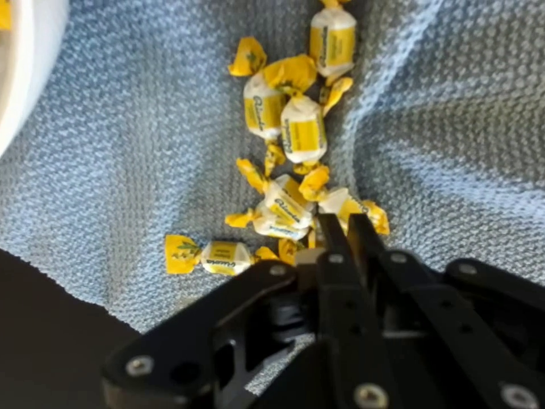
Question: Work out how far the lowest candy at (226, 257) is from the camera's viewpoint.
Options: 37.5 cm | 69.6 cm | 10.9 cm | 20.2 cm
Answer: 20.2 cm

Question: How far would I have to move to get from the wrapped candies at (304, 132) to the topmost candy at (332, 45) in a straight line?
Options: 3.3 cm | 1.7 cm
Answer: 3.3 cm

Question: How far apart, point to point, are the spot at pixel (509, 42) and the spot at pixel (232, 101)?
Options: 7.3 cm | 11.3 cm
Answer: 11.3 cm

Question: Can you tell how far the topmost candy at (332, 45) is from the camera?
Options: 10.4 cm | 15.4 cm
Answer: 15.4 cm

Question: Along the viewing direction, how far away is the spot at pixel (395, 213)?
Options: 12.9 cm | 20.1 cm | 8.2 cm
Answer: 20.1 cm

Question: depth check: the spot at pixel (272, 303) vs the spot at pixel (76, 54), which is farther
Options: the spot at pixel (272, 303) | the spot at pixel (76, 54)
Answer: the spot at pixel (76, 54)

